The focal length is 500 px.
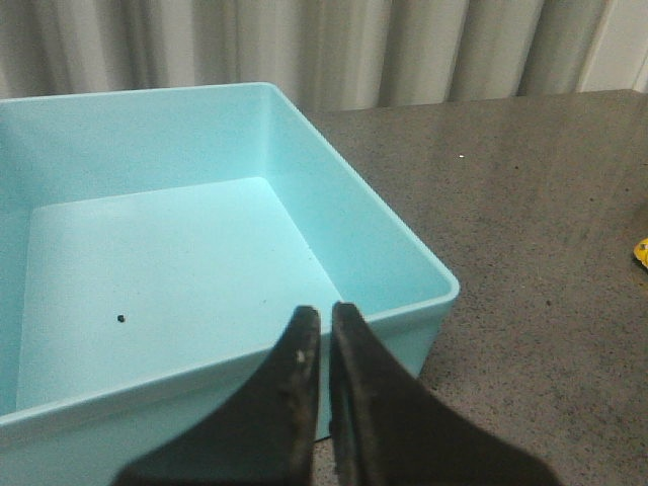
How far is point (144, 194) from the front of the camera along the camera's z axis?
480 mm

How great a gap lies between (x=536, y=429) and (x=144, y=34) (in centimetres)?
56.9

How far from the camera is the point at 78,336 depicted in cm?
33.5

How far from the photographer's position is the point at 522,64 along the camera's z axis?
774 mm

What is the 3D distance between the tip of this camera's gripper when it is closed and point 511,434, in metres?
0.244

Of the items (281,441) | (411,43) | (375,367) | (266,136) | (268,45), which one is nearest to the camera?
(281,441)

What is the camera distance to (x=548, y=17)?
0.740 m

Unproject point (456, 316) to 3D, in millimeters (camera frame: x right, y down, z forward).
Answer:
(102, 73, 389)

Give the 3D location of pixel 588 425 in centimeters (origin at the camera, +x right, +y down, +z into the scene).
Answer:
(16.7, 12.9, 32.0)

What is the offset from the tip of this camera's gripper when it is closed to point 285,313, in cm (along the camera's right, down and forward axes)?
(-2.9, 3.3, 24.8)

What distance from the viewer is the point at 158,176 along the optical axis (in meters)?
0.481

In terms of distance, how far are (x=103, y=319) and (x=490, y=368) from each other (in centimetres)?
27.1

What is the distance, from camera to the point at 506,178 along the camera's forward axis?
0.593 metres

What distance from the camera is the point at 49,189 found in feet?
1.470

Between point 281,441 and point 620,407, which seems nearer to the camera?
point 281,441

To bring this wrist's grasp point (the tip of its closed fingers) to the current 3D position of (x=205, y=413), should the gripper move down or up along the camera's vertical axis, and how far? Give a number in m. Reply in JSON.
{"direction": "down", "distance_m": 0.051}

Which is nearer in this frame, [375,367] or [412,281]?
[375,367]

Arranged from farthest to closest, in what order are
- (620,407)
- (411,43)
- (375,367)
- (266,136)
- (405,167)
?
(411,43) → (405,167) → (266,136) → (620,407) → (375,367)

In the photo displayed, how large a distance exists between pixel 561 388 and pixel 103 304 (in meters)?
0.324

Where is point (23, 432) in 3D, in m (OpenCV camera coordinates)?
(-0.110, 0.077, 0.183)

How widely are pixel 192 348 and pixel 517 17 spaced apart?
67.5 cm

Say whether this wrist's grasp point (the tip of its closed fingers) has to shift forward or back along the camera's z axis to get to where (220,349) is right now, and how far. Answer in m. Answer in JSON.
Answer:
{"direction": "forward", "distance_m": 0.218}

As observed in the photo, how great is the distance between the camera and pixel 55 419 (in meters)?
0.186

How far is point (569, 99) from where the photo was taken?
33.49 inches

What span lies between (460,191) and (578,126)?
1.061 feet

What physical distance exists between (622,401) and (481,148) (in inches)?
15.13

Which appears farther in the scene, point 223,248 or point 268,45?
point 268,45
